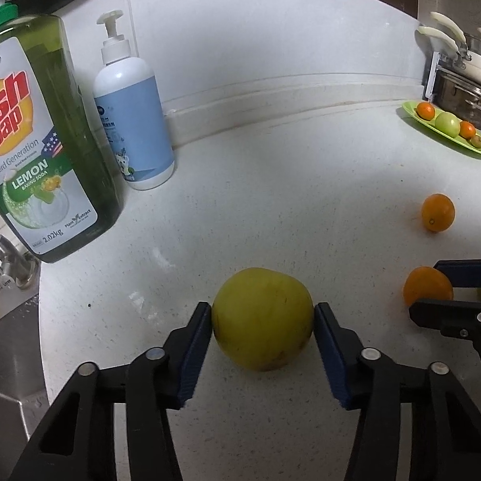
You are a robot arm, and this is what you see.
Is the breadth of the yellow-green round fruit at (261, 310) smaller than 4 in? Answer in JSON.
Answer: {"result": true}
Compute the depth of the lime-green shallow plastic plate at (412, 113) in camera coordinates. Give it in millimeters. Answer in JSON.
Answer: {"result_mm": 357}
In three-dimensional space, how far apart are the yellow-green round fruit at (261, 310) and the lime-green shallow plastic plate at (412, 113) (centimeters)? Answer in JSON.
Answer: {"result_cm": 48.3}
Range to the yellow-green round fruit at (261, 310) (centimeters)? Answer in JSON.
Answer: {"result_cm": 9.5}
